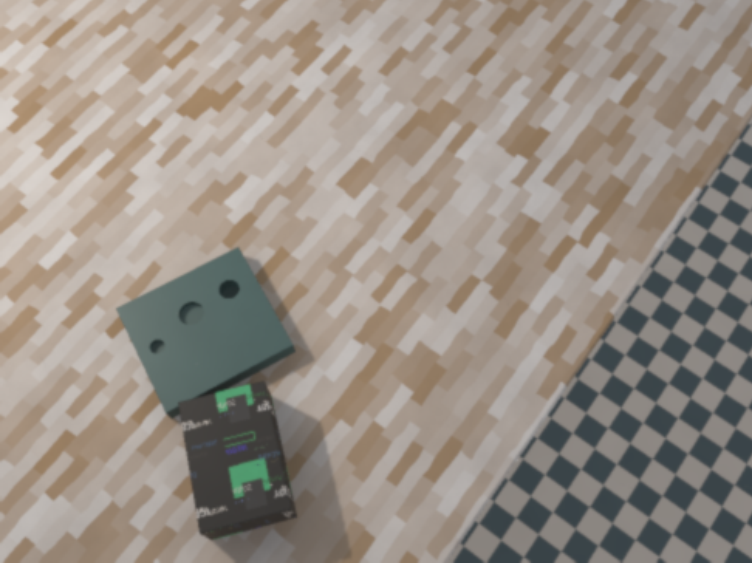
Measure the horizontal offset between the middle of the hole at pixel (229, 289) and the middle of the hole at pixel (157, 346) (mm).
71
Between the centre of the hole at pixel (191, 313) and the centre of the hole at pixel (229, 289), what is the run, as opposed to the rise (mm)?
35
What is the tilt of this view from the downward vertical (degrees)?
23
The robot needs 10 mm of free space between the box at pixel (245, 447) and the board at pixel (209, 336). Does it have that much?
No
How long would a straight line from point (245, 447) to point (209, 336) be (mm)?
103
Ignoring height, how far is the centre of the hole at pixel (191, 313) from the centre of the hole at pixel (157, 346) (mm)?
36
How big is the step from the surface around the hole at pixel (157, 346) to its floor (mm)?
6
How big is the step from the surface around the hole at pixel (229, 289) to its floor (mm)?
14
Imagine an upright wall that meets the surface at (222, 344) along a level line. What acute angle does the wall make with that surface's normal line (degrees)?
0
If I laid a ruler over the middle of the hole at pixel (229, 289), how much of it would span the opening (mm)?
17
